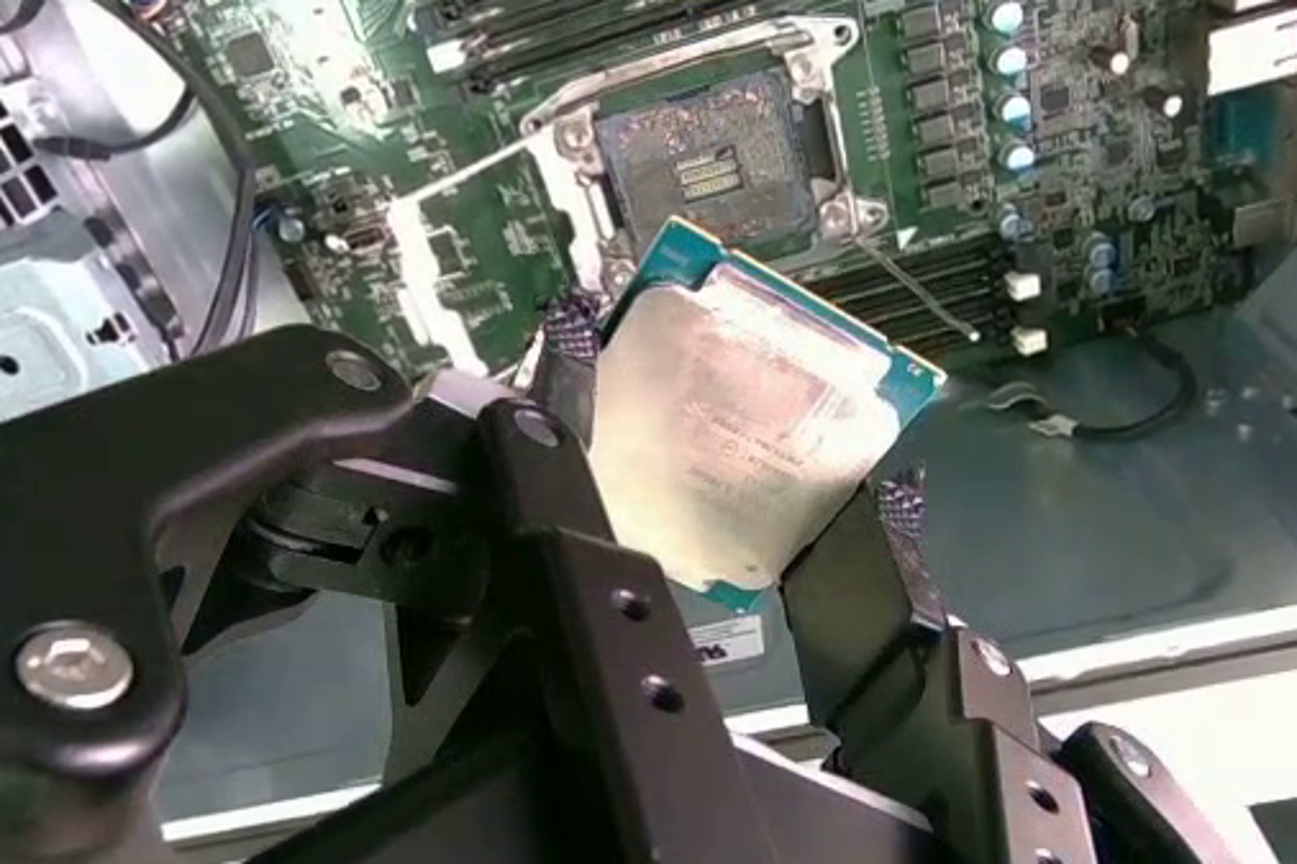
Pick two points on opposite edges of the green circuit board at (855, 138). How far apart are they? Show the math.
Real span ≈ 30.2 cm
Edges: (249, 138), (1249, 138)
Span in the image = 1249 − 249 = 1000 px
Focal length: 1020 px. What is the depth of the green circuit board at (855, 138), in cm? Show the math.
Depth = focal length × real span ÷ span in the image = 1020 × 30.2 ÷ 1000 = 30.8 cm
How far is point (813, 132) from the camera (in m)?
0.306
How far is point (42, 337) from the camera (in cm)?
26.4
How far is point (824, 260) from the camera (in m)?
0.329
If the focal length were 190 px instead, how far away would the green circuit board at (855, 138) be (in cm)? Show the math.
Depth = focal length × real span ÷ span in the image = 190 × 30.2 ÷ 1000 = 5.7 cm
